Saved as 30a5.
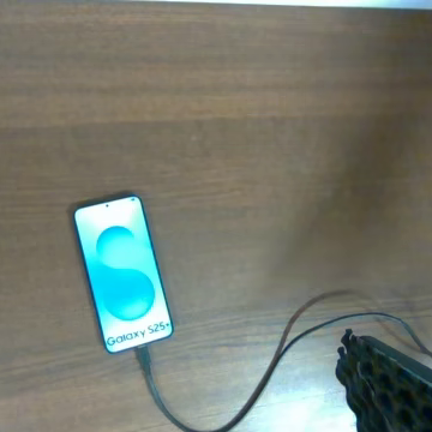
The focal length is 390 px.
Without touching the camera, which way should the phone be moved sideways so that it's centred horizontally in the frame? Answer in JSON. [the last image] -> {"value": "right"}
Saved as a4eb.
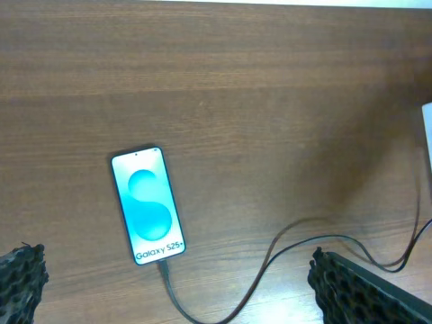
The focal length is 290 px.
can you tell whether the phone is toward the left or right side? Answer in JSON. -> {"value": "left"}
